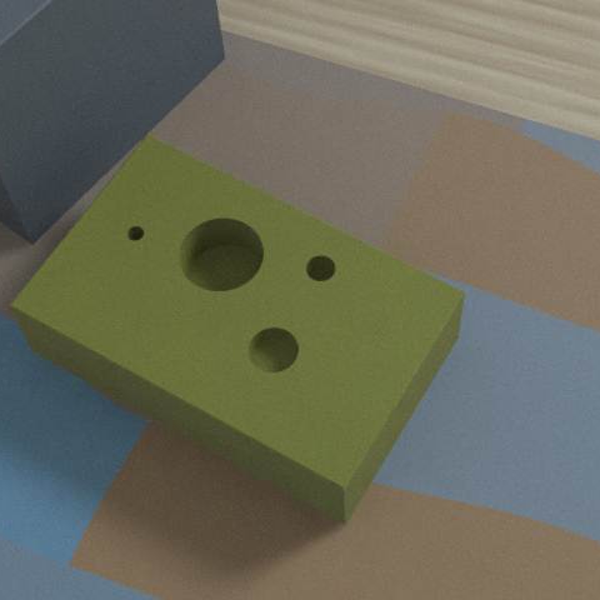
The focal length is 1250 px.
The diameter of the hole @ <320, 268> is 0.7 cm.
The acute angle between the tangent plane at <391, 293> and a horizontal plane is 0 deg.
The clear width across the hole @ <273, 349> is 1.2 cm.
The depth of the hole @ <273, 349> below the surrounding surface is 0.6 cm.
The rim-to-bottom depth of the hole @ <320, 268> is 0.6 cm.
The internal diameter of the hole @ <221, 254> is 2.0 cm.
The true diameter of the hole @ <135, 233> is 0.4 cm.
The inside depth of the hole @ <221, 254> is 1.3 cm.
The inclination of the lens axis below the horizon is 62 deg.
